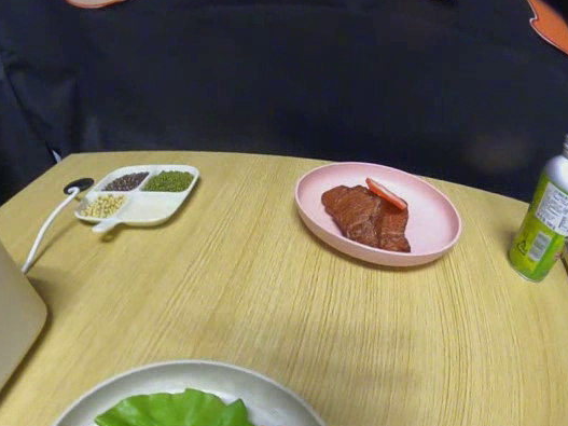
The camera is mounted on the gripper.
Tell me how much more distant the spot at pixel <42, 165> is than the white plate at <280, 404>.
About 63.4 centimetres.
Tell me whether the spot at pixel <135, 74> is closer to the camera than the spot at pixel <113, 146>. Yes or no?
Yes.
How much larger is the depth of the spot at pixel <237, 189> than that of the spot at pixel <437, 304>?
About 18.5 centimetres.
